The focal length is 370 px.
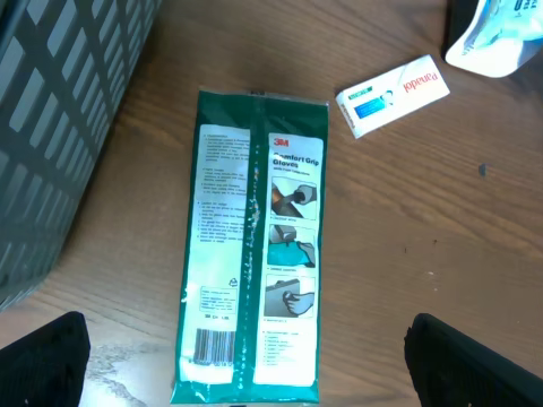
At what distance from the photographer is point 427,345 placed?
0.088m

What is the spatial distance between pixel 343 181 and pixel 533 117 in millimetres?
275

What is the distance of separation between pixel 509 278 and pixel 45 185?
1.540ft

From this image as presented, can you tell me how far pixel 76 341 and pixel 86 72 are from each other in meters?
0.163

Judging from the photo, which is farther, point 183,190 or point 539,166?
point 539,166

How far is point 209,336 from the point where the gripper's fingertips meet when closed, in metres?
0.253

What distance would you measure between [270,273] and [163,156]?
155 millimetres

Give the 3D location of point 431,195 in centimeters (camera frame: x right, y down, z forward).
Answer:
(17.9, -1.0, 42.5)

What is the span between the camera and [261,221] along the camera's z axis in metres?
0.354

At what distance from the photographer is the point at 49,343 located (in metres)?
0.076

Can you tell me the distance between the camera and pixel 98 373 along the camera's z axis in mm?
313

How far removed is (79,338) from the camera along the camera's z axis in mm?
91

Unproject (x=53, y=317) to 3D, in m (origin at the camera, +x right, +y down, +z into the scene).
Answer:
(-0.194, 0.101, 0.312)

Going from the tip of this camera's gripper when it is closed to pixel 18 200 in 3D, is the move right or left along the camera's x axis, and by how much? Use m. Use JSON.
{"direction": "left", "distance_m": 0.113}

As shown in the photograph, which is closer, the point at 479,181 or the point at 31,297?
the point at 31,297

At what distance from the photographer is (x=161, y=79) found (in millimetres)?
372

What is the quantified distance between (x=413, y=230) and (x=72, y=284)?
350 mm

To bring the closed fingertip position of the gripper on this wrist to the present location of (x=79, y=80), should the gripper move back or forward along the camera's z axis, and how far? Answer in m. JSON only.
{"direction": "forward", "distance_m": 0.095}

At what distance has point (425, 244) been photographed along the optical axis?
0.413m

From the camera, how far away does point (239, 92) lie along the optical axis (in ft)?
1.274

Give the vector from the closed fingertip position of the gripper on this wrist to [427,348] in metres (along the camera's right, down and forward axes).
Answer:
(0.044, 0.000, -0.007)

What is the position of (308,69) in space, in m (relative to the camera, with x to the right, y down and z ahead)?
(0.040, -0.150, 0.414)

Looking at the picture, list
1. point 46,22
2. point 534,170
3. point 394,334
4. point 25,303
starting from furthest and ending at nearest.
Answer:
1. point 534,170
2. point 394,334
3. point 25,303
4. point 46,22

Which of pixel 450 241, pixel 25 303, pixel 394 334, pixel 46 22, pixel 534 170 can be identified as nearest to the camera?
pixel 46 22

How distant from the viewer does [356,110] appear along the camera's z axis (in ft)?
1.294

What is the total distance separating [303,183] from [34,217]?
244 millimetres

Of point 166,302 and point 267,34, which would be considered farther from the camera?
point 267,34
